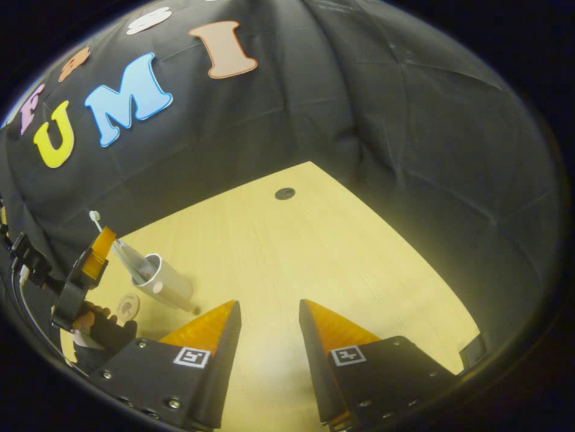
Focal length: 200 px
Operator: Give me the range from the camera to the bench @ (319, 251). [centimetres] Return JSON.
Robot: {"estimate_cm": 34.0}
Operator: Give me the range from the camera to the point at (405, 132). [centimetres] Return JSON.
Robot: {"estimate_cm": 43.0}
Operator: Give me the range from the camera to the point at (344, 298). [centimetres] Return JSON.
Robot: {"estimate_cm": 25.5}
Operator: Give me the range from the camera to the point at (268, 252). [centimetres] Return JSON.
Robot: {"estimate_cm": 36.8}
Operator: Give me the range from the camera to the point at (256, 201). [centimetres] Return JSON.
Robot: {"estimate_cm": 53.5}
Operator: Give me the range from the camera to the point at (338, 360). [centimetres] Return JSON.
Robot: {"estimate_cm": 6.1}
